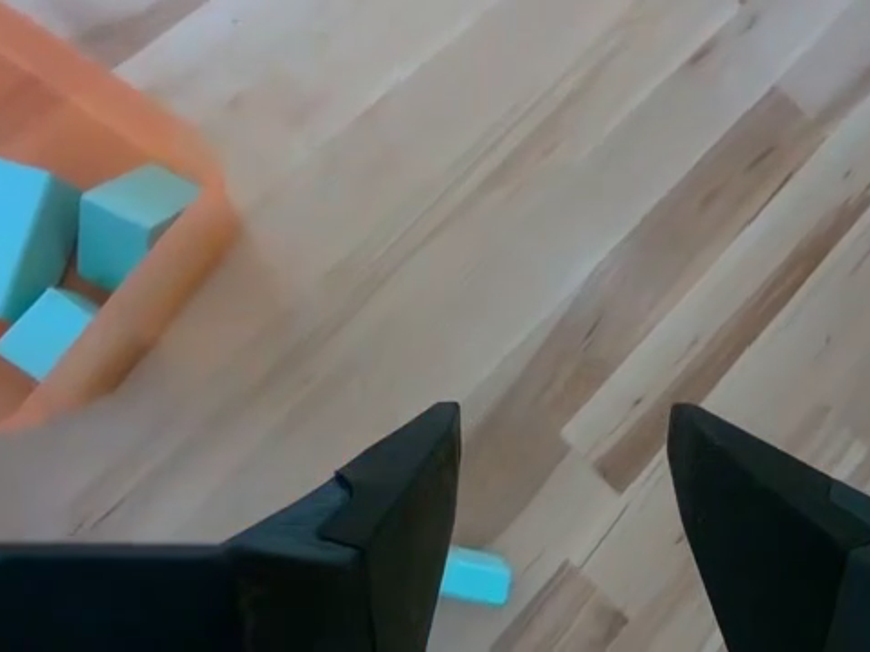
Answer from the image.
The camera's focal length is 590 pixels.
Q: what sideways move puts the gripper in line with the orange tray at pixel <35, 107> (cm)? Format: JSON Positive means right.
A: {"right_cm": -22.9}
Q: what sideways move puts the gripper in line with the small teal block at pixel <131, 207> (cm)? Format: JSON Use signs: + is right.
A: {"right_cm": -17.1}
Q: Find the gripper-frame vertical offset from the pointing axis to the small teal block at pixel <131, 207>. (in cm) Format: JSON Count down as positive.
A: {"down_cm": -2.2}
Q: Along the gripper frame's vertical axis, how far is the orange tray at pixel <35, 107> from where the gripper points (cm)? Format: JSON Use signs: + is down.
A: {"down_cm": -6.1}
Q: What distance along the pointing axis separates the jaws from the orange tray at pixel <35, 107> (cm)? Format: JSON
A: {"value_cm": 18.3}
